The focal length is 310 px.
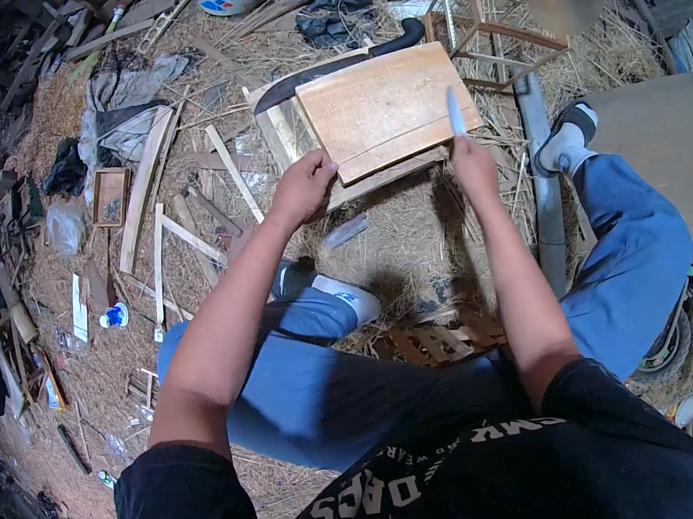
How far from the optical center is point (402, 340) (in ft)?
2.196

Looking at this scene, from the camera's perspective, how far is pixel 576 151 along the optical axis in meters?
0.540

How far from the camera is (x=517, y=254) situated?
1.186 ft

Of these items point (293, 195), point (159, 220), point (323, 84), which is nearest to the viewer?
point (293, 195)

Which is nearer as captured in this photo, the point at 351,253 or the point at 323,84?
the point at 323,84

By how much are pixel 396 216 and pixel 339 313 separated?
279 mm

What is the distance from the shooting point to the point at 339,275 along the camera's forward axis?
2.467 feet

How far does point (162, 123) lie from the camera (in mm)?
667

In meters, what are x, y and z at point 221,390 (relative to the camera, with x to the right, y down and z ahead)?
(-0.132, 0.130, 0.280)

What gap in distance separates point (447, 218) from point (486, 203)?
1.246 ft

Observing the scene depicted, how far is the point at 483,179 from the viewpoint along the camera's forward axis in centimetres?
42.6

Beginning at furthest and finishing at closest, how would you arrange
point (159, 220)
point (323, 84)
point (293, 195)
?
point (159, 220), point (323, 84), point (293, 195)

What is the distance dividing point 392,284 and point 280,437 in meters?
0.498

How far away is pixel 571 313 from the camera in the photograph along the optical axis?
1.244 ft

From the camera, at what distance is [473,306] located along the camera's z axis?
0.786 meters

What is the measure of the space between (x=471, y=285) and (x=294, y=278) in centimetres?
47.1

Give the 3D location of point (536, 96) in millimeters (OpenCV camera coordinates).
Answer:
(521, -480, 676)

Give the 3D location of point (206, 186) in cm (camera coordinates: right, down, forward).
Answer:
(-37.3, -19.3, 74.6)

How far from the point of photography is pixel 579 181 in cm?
50.2

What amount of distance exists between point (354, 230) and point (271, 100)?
351 millimetres

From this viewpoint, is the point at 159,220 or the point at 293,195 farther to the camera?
the point at 159,220

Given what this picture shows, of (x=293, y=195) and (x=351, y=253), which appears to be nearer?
(x=293, y=195)

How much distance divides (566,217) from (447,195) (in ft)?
1.377
